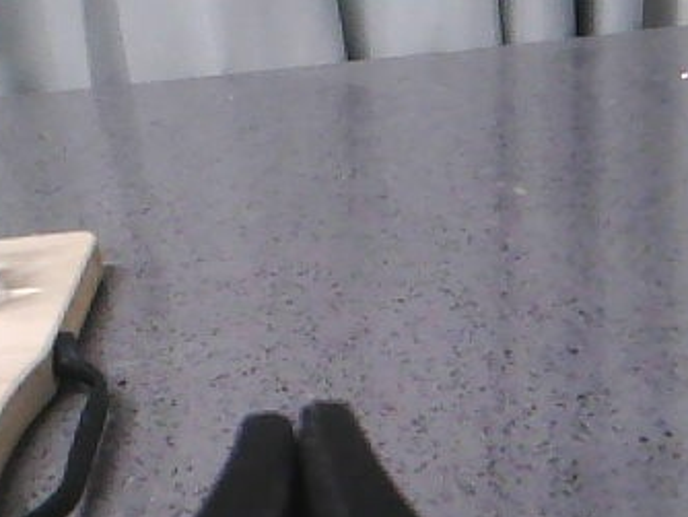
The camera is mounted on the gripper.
the spot at pixel [77, 285] camera depth: 367 mm
the spot at pixel [672, 279] distance to camera: 368 mm
the spot at pixel [9, 114] camera depth: 665 mm
estimated depth of the spot at pixel [499, 274]: 384 mm
the spot at pixel [557, 244] range from camera: 405 mm
estimated 3D distance, the spot at pixel [169, 29] to the spot at pixel [557, 244]: 414 mm
